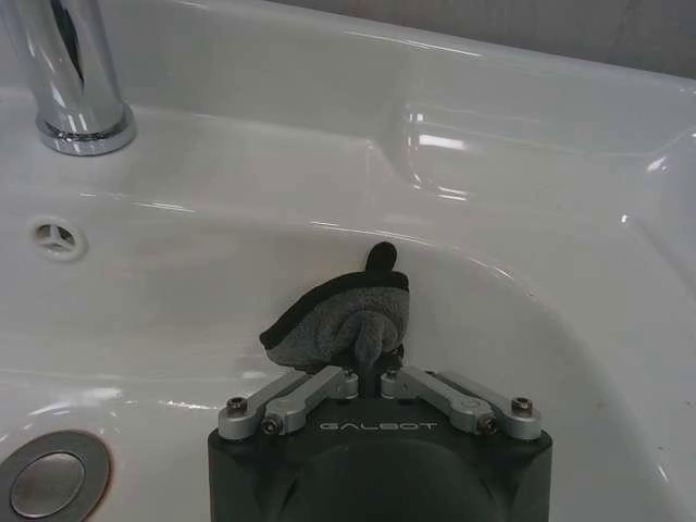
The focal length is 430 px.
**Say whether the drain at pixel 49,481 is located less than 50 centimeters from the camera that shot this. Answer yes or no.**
yes

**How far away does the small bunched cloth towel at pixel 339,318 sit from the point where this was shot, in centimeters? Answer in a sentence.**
The small bunched cloth towel at pixel 339,318 lies at roughly 19.6 centimeters from the camera.

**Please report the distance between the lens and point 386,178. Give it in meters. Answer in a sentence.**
From the viewpoint of this photo, point 386,178 is 0.274 meters away.

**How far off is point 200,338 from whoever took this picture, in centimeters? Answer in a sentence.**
The z-distance from the camera to point 200,338 is 26.4 centimeters.

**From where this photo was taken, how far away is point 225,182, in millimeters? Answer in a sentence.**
Measured from the camera, point 225,182 is 242 millimeters away.

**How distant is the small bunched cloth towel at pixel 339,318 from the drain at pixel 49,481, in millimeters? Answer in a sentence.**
The vector from the drain at pixel 49,481 to the small bunched cloth towel at pixel 339,318 has a length of 192 millimeters.

